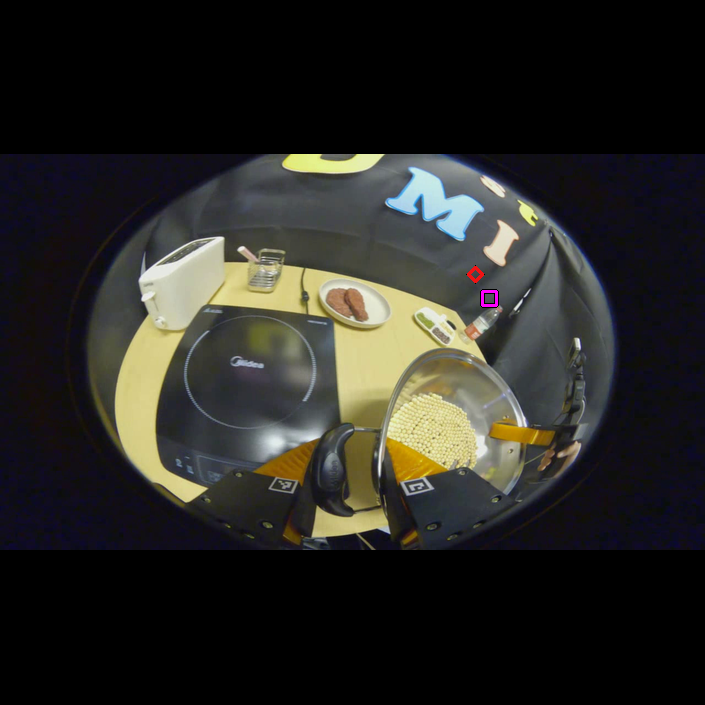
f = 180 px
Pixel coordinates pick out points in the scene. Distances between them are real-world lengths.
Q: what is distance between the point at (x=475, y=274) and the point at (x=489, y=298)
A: 6.7 inches
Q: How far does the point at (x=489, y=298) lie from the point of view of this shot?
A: 23.1 inches
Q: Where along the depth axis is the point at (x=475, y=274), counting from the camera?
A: 20.2 inches
